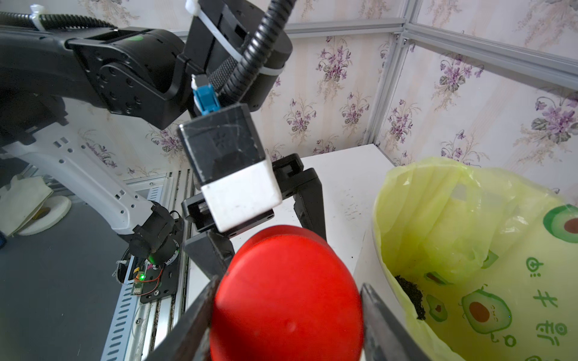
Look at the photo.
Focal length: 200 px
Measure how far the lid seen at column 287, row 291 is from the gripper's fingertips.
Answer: Something like 1.7 centimeters.
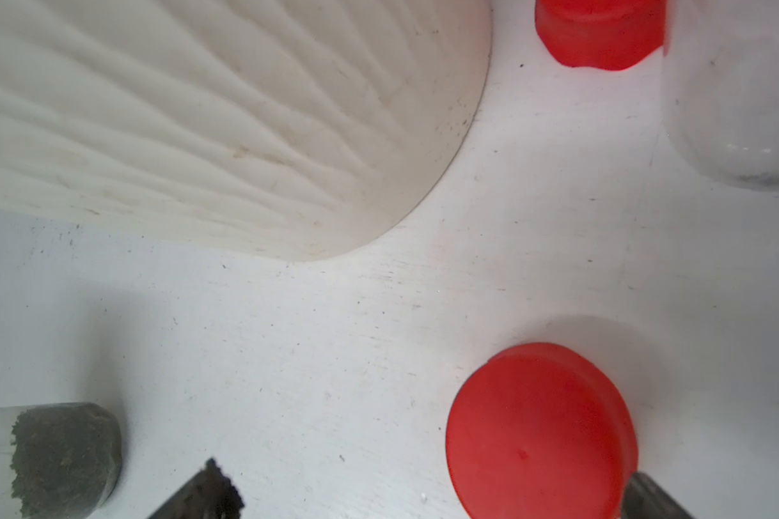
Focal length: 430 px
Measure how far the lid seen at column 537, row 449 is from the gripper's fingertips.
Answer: Something like 7.2 centimeters.
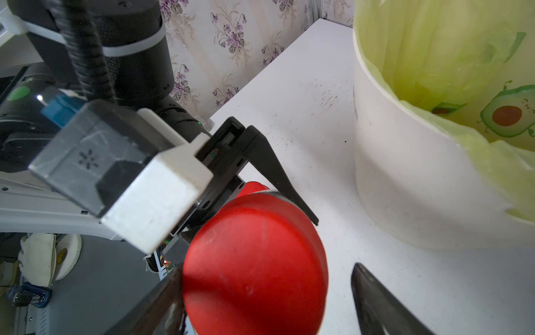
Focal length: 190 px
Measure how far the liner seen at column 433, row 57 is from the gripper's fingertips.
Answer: Something like 32.8 centimeters.
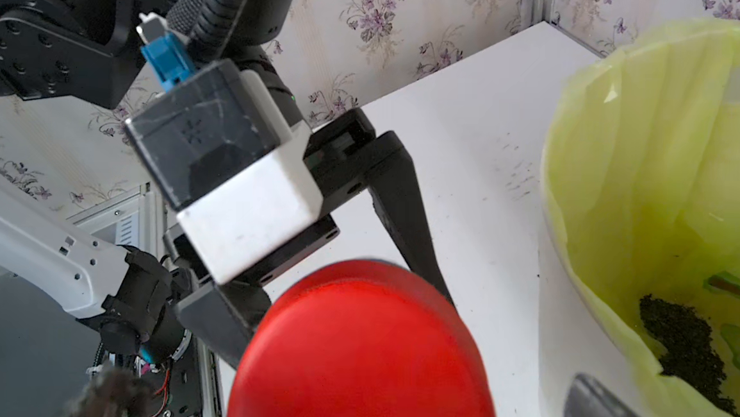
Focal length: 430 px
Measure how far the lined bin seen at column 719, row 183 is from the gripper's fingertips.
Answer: Something like 35.4 centimeters.
